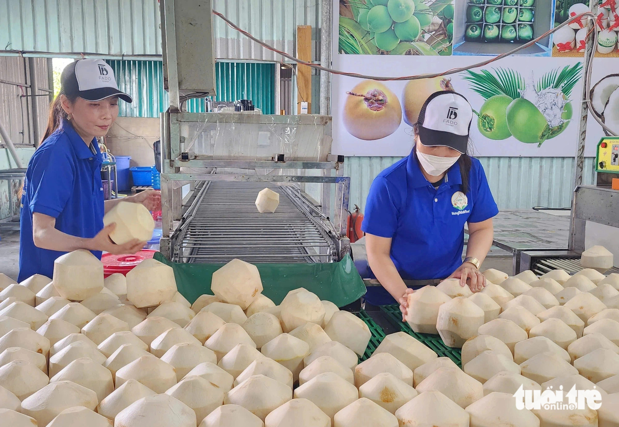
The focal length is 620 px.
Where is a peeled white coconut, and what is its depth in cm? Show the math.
Location: (453, 385)
Edges: (424, 379), (482, 392)
Apparent size = √((482 - 424)² + (392 - 379)²) = 59 px
Physical size ≈ 12.2 cm
Depth = focal length · physical size / apparent size = 620 · 12.2 / 59 = 128.2 cm
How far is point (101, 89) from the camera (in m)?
1.999
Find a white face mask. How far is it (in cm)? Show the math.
Location: (435, 163)
Edges: (419, 162), (453, 164)
Apparent size = √((453 - 419)² + (164 - 162)²) = 34 px
Physical size ≈ 11.1 cm
Depth = focal length · physical size / apparent size = 620 · 11.1 / 34 = 202.4 cm
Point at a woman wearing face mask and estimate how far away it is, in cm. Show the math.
Location: (431, 206)
Edges: (403, 315), (453, 92)
Apparent size = √((453 - 403)² + (315 - 92)²) = 229 px
Physical size ≈ 77.5 cm
Depth = focal length · physical size / apparent size = 620 · 77.5 / 229 = 209.8 cm
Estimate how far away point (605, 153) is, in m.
2.460
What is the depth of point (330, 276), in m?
1.875
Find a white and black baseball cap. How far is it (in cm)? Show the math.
Location: (91, 81)
Edges: (62, 73), (132, 99)
Apparent size = √((132 - 62)² + (99 - 73)²) = 75 px
Physical size ≈ 24.4 cm
Depth = focal length · physical size / apparent size = 620 · 24.4 / 75 = 201.7 cm
